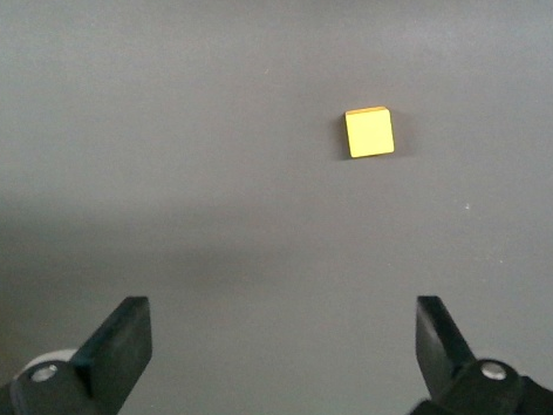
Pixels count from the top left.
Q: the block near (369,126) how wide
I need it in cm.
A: 5.0 cm
